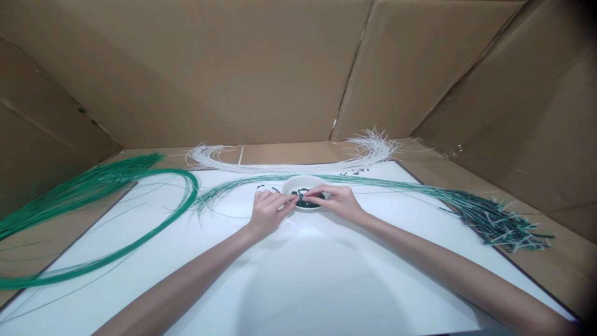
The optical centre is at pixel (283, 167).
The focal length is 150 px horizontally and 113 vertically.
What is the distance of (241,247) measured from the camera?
24.5cm

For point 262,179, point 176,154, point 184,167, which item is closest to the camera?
point 262,179

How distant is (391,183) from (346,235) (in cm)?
24.1

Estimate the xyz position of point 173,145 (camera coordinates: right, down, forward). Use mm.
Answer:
(-945, -255, 1267)

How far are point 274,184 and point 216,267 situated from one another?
234 mm

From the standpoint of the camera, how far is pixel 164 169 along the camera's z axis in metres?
0.455

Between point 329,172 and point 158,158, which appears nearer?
point 329,172

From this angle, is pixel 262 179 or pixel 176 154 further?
pixel 176 154

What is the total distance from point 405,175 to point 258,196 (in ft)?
1.406

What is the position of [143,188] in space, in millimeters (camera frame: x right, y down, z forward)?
(-371, 75, 392)

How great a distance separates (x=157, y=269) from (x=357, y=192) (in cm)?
42.3

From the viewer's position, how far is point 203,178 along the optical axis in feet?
1.387

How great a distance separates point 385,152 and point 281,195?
42.2 centimetres

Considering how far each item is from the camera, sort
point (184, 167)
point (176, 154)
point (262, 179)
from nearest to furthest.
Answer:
point (262, 179) < point (184, 167) < point (176, 154)

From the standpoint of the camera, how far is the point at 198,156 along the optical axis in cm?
48.7

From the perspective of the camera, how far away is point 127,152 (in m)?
0.537

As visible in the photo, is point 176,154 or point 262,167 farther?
point 176,154

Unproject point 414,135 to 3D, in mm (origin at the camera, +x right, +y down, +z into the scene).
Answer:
(547, -178, 613)

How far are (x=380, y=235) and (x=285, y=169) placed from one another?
0.291 metres

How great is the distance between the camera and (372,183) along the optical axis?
396 mm

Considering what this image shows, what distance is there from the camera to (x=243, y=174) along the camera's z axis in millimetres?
428

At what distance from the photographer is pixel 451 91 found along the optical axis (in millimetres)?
464

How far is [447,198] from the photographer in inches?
13.54
